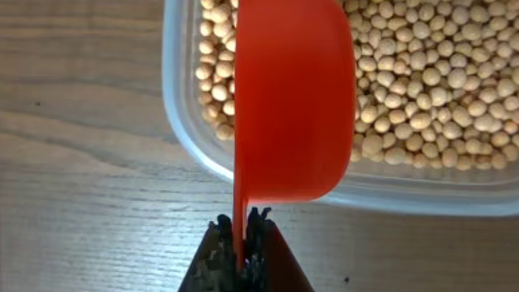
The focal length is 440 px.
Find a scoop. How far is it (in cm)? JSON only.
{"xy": [294, 42], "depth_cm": 9.4}
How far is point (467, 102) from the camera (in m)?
0.175
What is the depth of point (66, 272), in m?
0.268
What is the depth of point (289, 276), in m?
0.068
